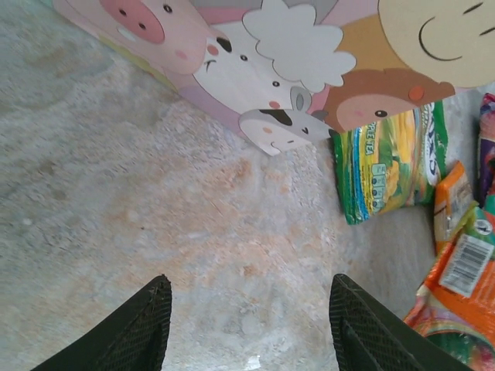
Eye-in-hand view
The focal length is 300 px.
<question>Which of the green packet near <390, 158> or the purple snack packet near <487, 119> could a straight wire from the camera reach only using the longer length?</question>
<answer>the purple snack packet</answer>
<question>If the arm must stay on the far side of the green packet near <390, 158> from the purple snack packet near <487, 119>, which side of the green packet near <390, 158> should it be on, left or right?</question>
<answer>left</answer>
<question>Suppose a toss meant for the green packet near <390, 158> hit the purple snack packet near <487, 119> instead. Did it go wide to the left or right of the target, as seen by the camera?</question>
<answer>right</answer>
